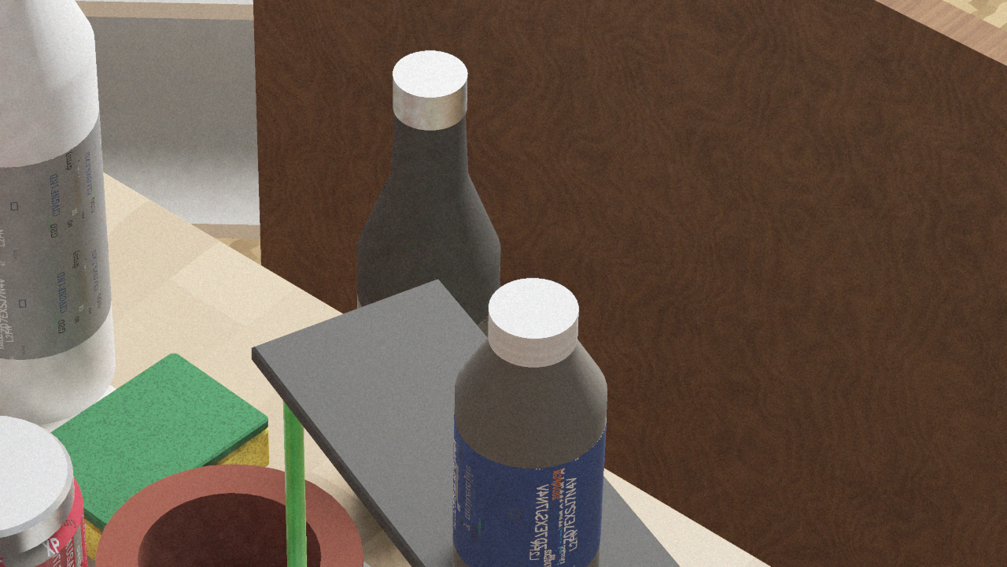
the bottle at <529, 437> depth: 1.31m
the bottle at <529, 437> to the spot at <540, 294> straight line: 0.05m
the spot at <540, 294> depth: 1.31m
the spot at <18, 544> observed depth: 1.50m
closer: the spot at <924, 27> or the spot at <542, 542>: the spot at <542, 542>
Euclidean the spot at <924, 27>–the spot at <542, 542>: 0.47m
